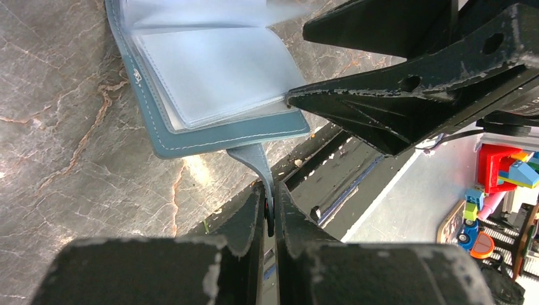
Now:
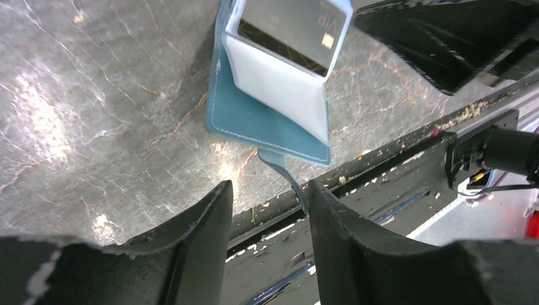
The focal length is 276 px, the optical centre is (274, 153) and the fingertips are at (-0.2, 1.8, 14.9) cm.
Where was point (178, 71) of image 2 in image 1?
[50, 86]
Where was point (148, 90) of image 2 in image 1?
[11, 121]
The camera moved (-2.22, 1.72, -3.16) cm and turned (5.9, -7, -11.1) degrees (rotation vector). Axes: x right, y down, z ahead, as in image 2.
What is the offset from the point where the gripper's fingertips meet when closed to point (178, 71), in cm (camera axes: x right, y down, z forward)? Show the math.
Match in image 1: (50, 86)
Lens distortion: small
Without the rotation = (50, 86) rotated by (-5.9, 7, 11.1) degrees = (118, 85)
Disparity in x = 118 - 178 = -60 px
Pixels from centre = 118 - 274 = -156 px
Depth = (focal length * move right - pixels from centre * move ahead) / disparity = (276 * (-2.22) - (-156) * (-3.16)) / (-60) = (-612.72 - 492.96) / (-60) = -1105.68 / (-60) = 18.4 cm
Right of the camera = (x - centre x) * depth / focal length = (178 - 274) * 18.4 / 276 = -6.4 cm
Down from the camera = (y - centre y) * depth / focal length = (71 - 153) * 18.4 / 276 = -5.5 cm
From the fingertips = (right, down, depth) - fingertips = (-6.4, -5.5, 18.4) - (-0.2, 1.8, 14.9) = (-6.2, -7.3, 3.5) cm
Between the fingers? no
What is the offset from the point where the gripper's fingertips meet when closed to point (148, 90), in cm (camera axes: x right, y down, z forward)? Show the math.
Match in image 1: (11, 121)
Lens distortion: small
Without the rotation = (11, 121) rotated by (-5.9, 7, 11.1) degrees = (79, 110)
Disparity in x = 79 - 148 = -69 px
Pixels from centre = 79 - 274 = -195 px
Depth = (focal length * move right - pixels from centre * move ahead) / disparity = (276 * (-2.22) - (-195) * (-3.16)) / (-69) = (-612.72 - 616.2) / (-69) = -1228.92 / (-69) = 17.8 cm
Right of the camera = (x - centre x) * depth / focal length = (148 - 274) * 17.8 / 276 = -8.1 cm
Down from the camera = (y - centre y) * depth / focal length = (90 - 153) * 17.8 / 276 = -4.1 cm
From the fingertips = (right, down, depth) - fingertips = (-8.1, -4.1, 17.8) - (-0.2, 1.8, 14.9) = (-7.9, -5.9, 2.9) cm
Between the fingers? no
